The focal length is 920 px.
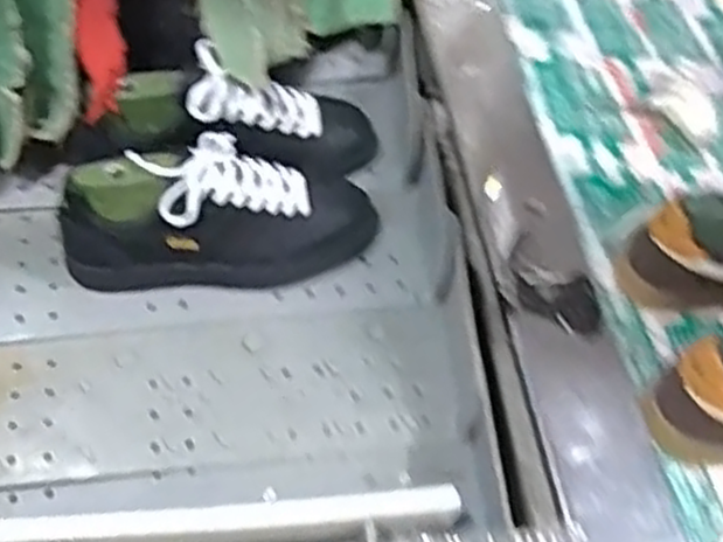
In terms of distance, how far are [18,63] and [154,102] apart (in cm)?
10.5

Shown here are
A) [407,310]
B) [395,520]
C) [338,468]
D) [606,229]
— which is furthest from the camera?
[606,229]

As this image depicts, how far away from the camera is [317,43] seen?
2.806 feet

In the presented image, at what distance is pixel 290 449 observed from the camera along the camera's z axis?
2.222ft

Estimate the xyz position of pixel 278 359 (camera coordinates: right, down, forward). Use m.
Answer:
(-0.065, 0.069, 0.714)

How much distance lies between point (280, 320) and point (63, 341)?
17.0 cm

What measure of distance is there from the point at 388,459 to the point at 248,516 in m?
0.13

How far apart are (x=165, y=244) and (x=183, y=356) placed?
8.8 centimetres

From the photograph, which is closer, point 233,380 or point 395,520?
point 395,520

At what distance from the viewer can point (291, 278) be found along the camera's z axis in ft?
2.44

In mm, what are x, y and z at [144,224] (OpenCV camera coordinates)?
(-163, -35, 682)

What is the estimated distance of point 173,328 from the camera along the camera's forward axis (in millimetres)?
720

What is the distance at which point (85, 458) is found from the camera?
2.173 feet

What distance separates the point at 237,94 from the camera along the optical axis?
72.8 cm

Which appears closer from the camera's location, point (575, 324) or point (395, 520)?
point (395, 520)

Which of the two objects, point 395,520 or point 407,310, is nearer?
point 395,520

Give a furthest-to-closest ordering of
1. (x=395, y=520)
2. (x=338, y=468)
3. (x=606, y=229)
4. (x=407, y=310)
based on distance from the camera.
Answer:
(x=606, y=229), (x=407, y=310), (x=338, y=468), (x=395, y=520)

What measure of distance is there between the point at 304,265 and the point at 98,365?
0.18 metres

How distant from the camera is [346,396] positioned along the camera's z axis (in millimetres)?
706

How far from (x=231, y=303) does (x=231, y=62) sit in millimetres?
196

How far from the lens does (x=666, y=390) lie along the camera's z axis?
717 mm

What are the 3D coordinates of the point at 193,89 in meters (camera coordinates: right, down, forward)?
(-0.128, -0.138, 0.693)

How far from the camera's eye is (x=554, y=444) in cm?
63.0
